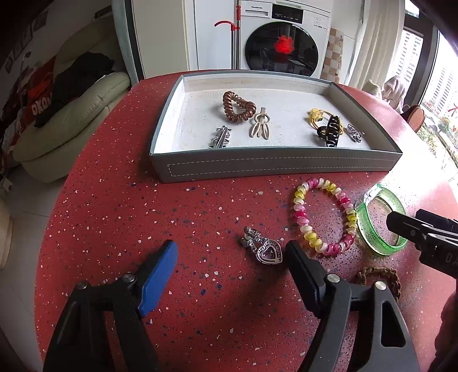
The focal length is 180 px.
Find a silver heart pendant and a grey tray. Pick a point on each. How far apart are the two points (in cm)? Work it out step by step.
Silver heart pendant: pixel (265, 249), depth ≈ 11.9 cm
Grey tray: pixel (275, 167), depth ≈ 15.1 cm
Gap across the image ≈ 6.4 cm
Depth gap = 15.1 − 11.9 = 3.2 cm
Total distance = √(gap across the image² + depth gap²) = √(6.4² + 3.2²) = 7.2 cm
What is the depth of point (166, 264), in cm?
9.3
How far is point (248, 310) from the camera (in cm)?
9.9
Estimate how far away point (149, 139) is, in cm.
19.8
